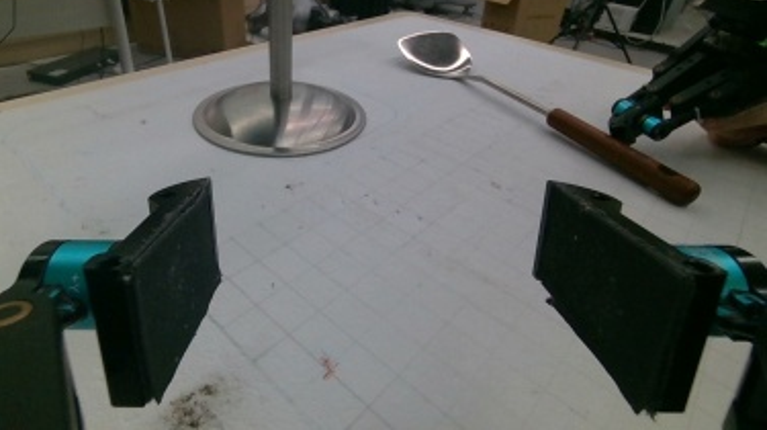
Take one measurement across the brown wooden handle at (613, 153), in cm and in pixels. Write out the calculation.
True span ~ 12.5 cm
Opposite edges: (546, 116), (695, 198)
Apparent span = sqrt((695 - 546)**2 + (198 - 116)**2) = 170 px
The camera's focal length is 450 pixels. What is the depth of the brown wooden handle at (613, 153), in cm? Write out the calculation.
Distance from the camera = focal length * true span / apparent span = 450 * 12.5 / 170 = 33.1 cm
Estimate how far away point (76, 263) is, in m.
0.07
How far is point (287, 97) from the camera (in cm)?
38.8
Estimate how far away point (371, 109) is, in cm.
41.7
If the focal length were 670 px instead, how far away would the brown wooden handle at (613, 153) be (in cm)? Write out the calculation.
Distance from the camera = focal length * true span / apparent span = 670 * 12.5 / 170 = 49.3 cm
